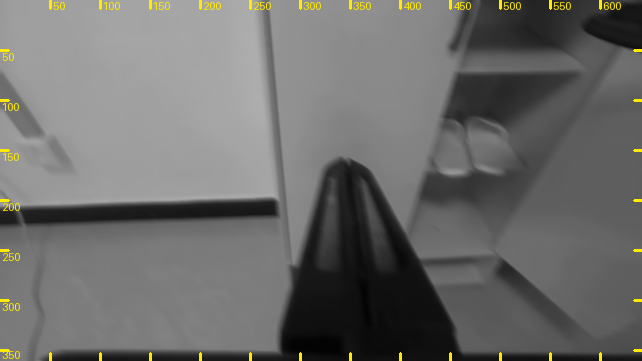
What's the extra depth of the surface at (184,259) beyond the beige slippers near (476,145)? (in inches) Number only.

8.8

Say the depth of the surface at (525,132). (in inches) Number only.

26.5

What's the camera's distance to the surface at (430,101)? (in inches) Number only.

18.5

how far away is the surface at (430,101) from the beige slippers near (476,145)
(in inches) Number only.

11.1

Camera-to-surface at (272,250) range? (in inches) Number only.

37.0

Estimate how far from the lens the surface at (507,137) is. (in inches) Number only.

28.8

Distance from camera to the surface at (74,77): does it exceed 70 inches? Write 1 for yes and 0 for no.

0

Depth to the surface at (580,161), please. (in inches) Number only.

21.6

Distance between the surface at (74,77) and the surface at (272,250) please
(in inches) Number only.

24.2

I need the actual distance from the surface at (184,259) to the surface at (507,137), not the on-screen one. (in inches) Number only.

34.2

